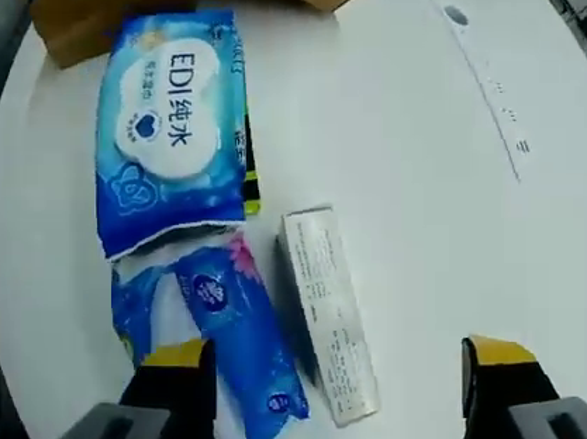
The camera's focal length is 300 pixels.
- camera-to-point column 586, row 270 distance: 0.25 meters
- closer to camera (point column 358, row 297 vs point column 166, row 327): Point column 166, row 327
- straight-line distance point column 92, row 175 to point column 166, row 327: 0.15 meters
